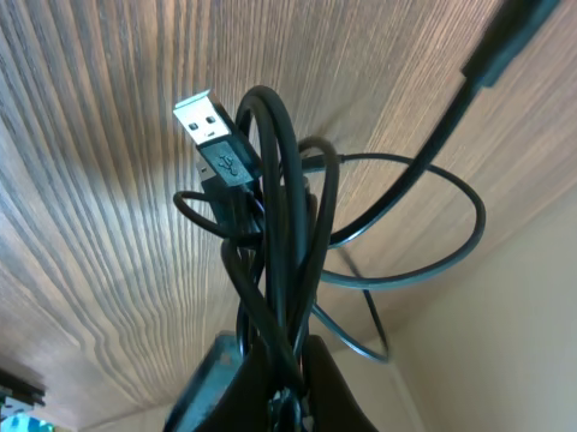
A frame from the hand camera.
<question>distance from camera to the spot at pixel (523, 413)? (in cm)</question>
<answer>68.5</answer>
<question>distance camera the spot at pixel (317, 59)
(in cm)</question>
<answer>21.2</answer>
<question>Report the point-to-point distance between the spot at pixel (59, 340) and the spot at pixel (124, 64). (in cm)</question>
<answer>34.6</answer>
